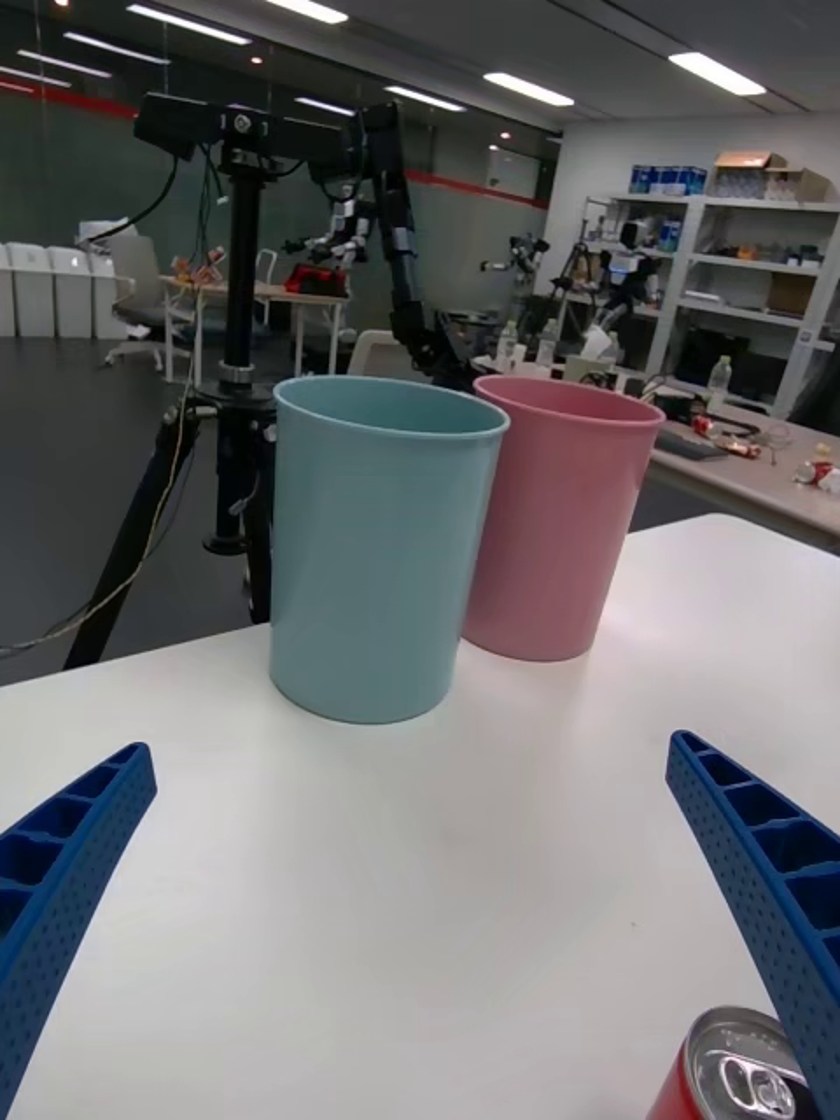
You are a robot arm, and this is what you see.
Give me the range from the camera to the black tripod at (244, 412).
About 842 mm from the camera.
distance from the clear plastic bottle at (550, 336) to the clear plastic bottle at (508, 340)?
It's about 468 mm.
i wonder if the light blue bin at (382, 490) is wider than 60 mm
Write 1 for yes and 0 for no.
1
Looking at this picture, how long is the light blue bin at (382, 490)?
About 267 mm.
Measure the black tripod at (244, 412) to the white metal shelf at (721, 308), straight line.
approx 7225 mm
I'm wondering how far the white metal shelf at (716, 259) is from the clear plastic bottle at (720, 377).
I'd say 5299 mm.
